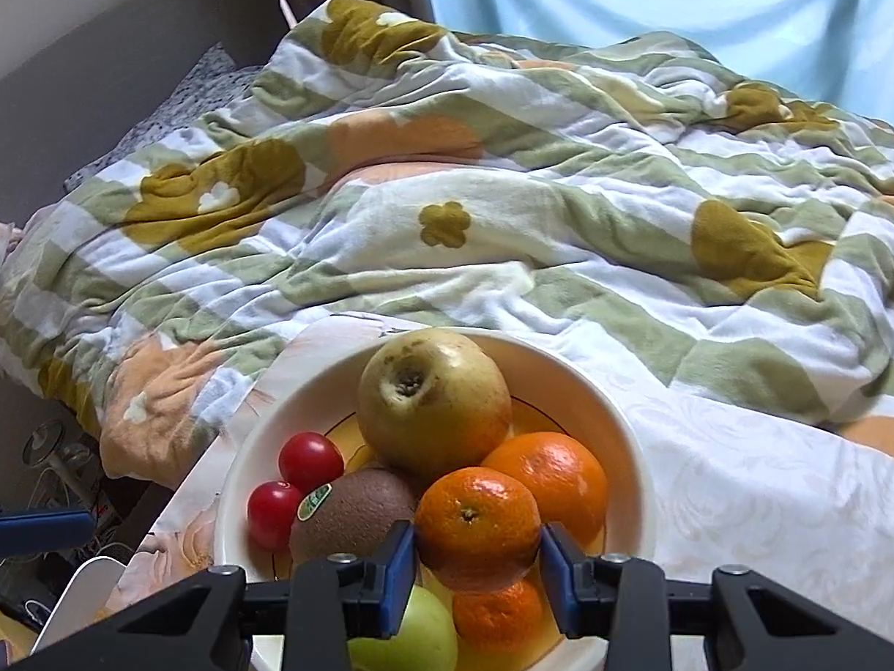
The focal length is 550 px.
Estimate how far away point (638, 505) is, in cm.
21.2
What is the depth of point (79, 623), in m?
0.219
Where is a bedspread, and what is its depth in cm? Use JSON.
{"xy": [786, 257], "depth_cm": 52.1}
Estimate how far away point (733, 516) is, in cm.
23.3
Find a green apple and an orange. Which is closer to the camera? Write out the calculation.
Green apple: pixel (424, 650), depth ~ 17.7 cm
Orange: pixel (477, 521), depth ~ 12.5 cm
Depths: 12.5 < 17.7
Closer to the camera: orange
